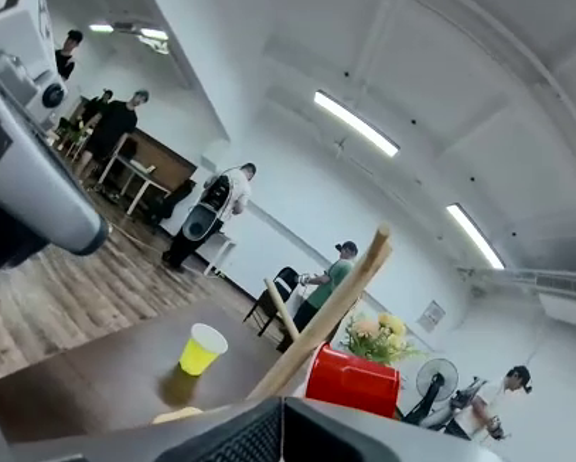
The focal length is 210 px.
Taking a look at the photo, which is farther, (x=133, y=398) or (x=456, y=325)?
(x=456, y=325)

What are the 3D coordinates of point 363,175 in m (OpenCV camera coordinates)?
(1.320, -1.031, 3.815)

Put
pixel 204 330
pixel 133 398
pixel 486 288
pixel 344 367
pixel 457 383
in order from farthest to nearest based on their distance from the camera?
1. pixel 486 288
2. pixel 457 383
3. pixel 204 330
4. pixel 133 398
5. pixel 344 367

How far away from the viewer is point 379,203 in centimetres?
373.6

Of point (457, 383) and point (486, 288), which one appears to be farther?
point (486, 288)

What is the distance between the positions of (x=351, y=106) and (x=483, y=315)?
4.085 metres

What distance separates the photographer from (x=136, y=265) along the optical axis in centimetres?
198.5

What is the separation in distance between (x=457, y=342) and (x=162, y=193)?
6164mm

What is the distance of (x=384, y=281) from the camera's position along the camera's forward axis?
3561 mm

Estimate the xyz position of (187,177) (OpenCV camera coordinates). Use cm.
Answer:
(-179.8, -102.2, 378.8)

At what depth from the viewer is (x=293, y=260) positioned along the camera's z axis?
379.2cm

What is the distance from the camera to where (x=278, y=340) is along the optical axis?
2.679m

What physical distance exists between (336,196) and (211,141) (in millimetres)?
2414

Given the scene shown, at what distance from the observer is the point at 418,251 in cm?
358.3

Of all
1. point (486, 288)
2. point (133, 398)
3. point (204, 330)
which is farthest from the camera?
point (486, 288)

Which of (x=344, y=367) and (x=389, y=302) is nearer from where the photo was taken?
(x=344, y=367)

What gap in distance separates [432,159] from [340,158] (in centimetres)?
165.2

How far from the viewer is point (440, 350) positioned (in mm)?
3174

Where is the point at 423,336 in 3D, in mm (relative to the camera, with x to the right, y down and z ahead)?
(2647, 1879, 3349)

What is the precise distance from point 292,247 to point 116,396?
12.003 feet

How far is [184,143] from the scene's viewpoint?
3746mm

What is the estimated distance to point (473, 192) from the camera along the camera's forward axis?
8.014 feet

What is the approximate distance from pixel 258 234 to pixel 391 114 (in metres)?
2.757
